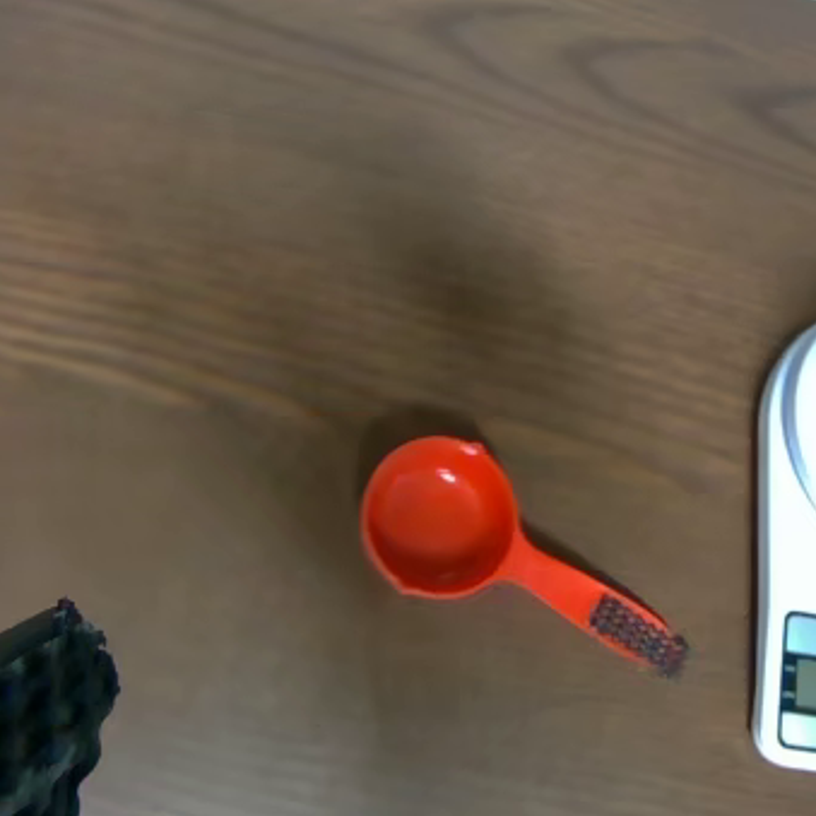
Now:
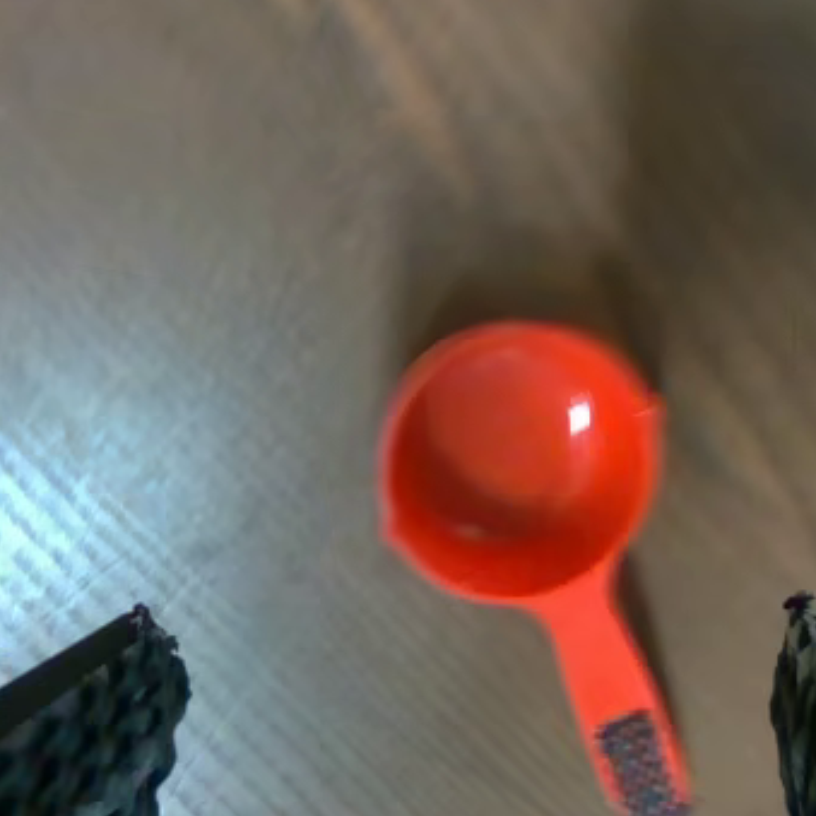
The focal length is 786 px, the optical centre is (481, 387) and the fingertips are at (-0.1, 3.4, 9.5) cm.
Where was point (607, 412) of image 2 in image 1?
[461, 466]
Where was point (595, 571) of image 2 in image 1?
[516, 540]
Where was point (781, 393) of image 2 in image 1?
[548, 404]
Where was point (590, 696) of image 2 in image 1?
[568, 606]
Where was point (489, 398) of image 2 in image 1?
[408, 506]
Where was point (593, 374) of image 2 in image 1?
[439, 454]
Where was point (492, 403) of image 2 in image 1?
[411, 508]
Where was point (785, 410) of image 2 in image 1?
[558, 410]
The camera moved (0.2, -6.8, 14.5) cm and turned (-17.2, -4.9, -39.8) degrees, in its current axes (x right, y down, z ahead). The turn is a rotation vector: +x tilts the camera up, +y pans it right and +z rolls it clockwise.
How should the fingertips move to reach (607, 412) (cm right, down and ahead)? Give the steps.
In image 1: (461, 466)
Lens distortion: small
With the camera's turn undone = (461, 466) rotated by (17.2, 4.9, 39.8) degrees = (557, 238)
Disparity in y = 238 − 412 = -174 px
Pixels from centre = 238 − 387 = -149 px
Depth = (focal length × move down − pixels from centre × move ahead) / disparity = (786 × (-6.8) − (-149) × 14.5) / (-174) = (-5344.8 − (-2160.5)) / (-174) = -3184.3 / (-174) = 18.3 cm
Right of the camera = (x − centre x) × depth / focal length = (607 − 481) × 18.3 / 786 = 2.9 cm
Down from the camera = (y − centre y) × depth / focal length = (412 − 387) × 18.3 / 786 = 0.6 cm
From the fingertips = (right, down, depth) − fingertips = (2.9, 0.6, 18.3) − (-0.1, 3.4, 9.5) = (3.0, -2.8, 8.8) cm
Would the fingertips close on that exact spot? no
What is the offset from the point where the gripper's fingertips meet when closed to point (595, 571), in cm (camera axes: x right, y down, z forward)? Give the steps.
In image 1: (516, 540)
Lens distortion: small
With the camera's turn undone = (516, 540) rotated by (17.2, 4.9, 39.8) degrees = (551, 330)
Disparity in y = 330 − 571 = -241 px
Pixels from centre = 330 − 387 = -57 px
Depth = (focal length × move down − pixels from centre × move ahead) / disparity = (786 × (-6.8) − (-57) × 14.5) / (-241) = (-5344.8 − (-826.5)) / (-241) = -4518.3 / (-241) = 18.7 cm
Right of the camera = (x − centre x) × depth / focal length = (595 − 481) × 18.7 / 786 = 2.7 cm
Down from the camera = (y − centre y) × depth / focal length = (571 − 387) × 18.7 / 786 = 4.4 cm
From the fingertips = (right, down, depth) − fingertips = (2.7, 4.4, 18.7) − (-0.1, 3.4, 9.5) = (2.8, 1.0, 9.2) cm
Would the fingertips close on that exact spot? no
